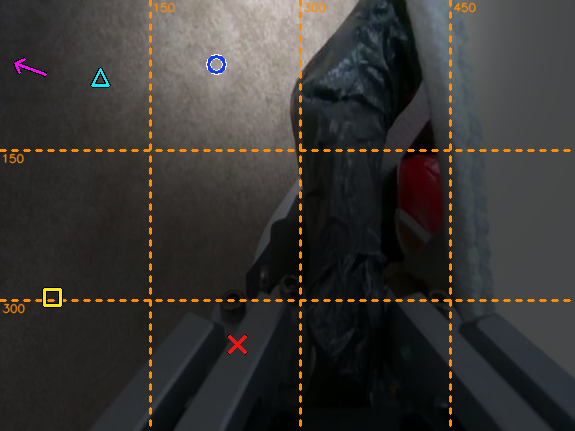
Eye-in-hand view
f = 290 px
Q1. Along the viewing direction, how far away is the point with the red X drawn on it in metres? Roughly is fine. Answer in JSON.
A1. {"estimate_m": 0.07}

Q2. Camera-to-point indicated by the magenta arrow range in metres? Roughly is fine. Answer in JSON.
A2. {"estimate_m": 0.37}

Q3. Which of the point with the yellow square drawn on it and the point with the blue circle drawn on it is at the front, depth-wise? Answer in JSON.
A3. {"estimate": "point with the yellow square drawn on it"}

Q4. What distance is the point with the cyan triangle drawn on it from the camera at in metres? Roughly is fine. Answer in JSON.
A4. {"estimate_m": 0.41}

